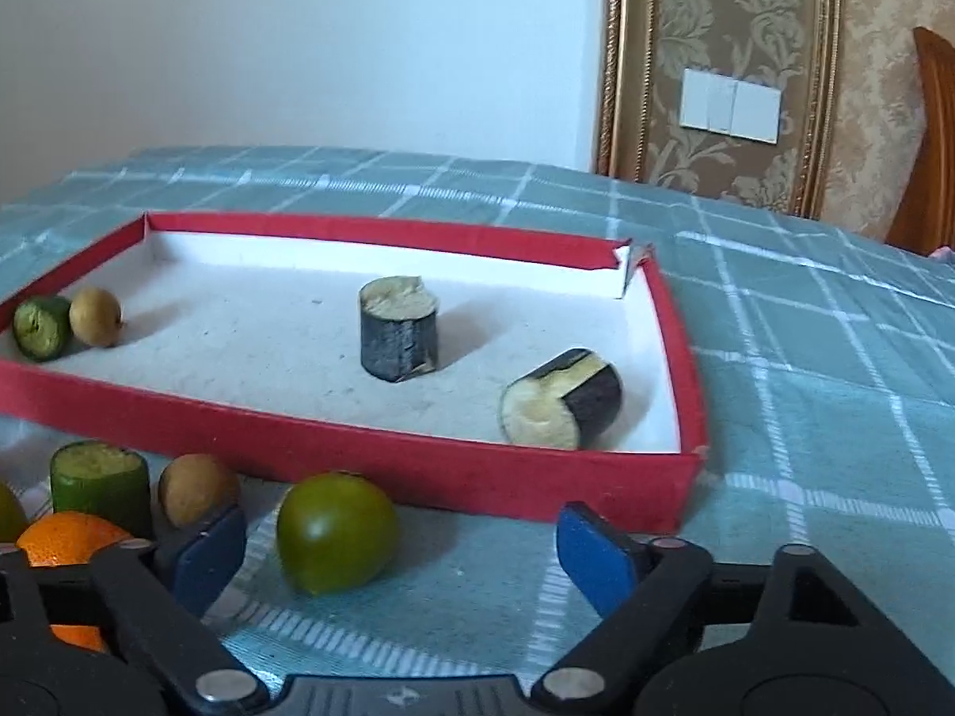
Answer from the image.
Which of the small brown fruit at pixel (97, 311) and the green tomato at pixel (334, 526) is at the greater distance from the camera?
small brown fruit
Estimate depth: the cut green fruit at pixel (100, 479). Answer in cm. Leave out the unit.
15.6
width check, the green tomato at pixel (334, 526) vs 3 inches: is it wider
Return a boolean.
False
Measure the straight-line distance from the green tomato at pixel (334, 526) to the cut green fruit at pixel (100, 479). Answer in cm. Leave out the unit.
7.2
